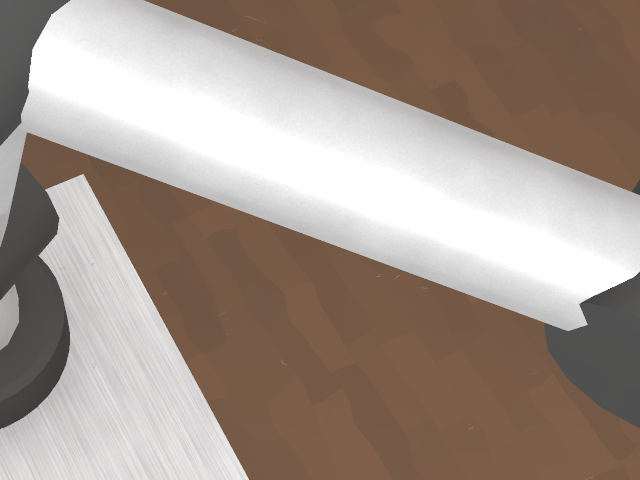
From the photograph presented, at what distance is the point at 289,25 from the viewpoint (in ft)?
6.638

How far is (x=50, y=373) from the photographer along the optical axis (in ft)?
2.969

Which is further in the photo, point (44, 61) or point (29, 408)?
point (29, 408)

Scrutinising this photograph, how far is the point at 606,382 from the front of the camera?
72.7 cm

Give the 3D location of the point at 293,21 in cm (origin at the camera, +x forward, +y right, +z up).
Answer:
(202.6, -3.0, 24.6)

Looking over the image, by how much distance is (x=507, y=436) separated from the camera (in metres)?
1.755

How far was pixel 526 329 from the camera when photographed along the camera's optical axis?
181.8 cm

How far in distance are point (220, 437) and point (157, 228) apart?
0.983 metres

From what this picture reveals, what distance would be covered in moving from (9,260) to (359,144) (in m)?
0.238

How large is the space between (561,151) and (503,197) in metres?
1.275

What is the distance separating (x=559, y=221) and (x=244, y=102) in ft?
0.426

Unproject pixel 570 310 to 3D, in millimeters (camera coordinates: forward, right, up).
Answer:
(697, 97, -27)

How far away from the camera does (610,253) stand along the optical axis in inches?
27.08

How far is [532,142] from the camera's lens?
1.941 metres

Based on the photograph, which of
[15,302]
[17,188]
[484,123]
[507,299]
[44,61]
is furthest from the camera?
[484,123]

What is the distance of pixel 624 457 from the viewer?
1744 millimetres

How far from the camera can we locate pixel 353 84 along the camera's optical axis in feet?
2.229

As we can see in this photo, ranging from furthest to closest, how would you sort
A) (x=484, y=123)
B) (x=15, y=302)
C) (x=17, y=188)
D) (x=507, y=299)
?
1. (x=484, y=123)
2. (x=15, y=302)
3. (x=17, y=188)
4. (x=507, y=299)

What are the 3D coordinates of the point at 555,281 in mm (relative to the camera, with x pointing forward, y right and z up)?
(687, 90, -16)

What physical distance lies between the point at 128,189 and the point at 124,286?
95.7 cm

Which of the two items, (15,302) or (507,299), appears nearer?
(507,299)
